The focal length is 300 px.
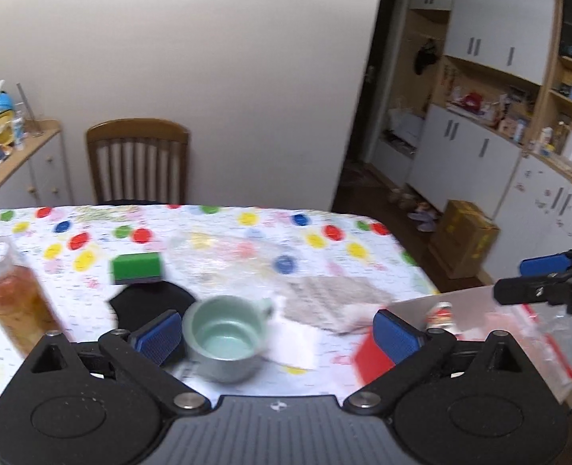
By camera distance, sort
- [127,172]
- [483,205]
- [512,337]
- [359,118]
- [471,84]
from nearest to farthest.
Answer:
1. [512,337]
2. [127,172]
3. [483,205]
4. [471,84]
5. [359,118]

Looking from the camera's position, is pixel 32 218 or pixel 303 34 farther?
pixel 303 34

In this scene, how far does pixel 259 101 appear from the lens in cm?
110.5

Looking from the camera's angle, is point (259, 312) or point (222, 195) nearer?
point (259, 312)

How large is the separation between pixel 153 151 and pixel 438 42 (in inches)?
109.34

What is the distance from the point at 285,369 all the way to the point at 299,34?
3.741ft

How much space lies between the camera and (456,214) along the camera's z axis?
1.693 m

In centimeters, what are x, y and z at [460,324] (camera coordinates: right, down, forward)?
(27.8, 14.3, 39.7)

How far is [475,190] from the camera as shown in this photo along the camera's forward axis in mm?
1796

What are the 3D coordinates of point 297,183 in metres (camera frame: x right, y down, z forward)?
(0.053, -0.228, 1.377)

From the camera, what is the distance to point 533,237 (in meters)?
1.348

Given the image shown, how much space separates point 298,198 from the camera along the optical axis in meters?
1.426

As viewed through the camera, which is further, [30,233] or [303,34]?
[303,34]

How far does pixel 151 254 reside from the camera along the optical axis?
35.1 centimetres

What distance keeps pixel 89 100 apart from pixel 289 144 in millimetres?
861

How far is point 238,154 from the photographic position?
3.978 feet

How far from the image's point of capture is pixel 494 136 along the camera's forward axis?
5.215 feet

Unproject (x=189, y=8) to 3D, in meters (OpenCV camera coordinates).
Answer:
(-0.340, -0.815, 0.809)

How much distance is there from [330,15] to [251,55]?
369mm

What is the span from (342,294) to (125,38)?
110.3cm

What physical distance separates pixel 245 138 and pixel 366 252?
81.6 centimetres

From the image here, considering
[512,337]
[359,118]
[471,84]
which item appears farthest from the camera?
[359,118]

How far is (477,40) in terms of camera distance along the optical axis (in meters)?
1.509
